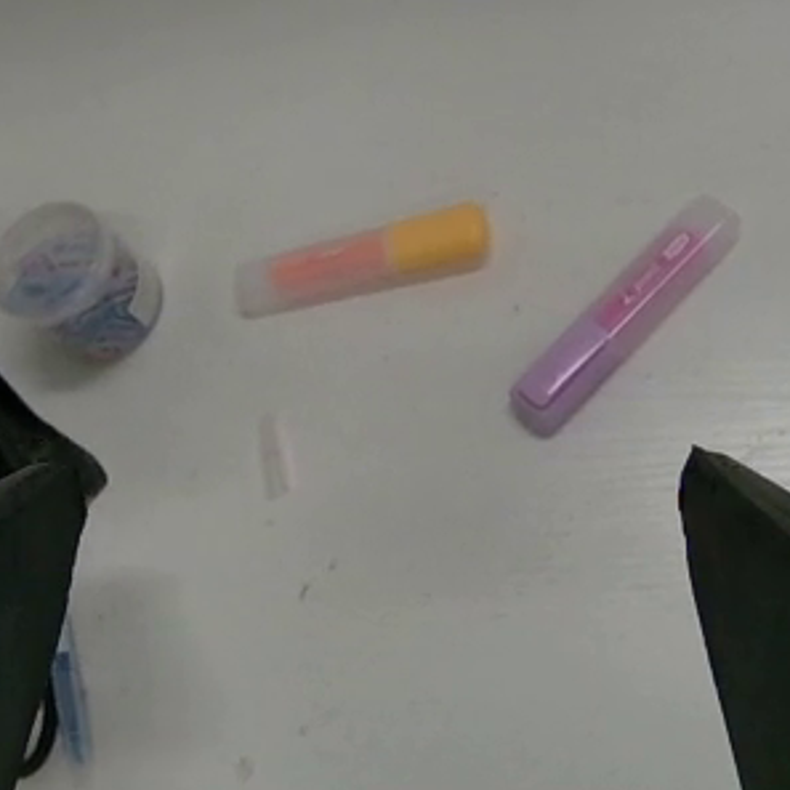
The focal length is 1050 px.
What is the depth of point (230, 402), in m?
0.465
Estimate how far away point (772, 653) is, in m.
0.112
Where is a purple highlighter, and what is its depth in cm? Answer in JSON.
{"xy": [703, 232], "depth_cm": 42.2}
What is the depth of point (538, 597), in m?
0.391
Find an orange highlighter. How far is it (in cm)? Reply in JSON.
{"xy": [442, 243], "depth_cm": 44.9}
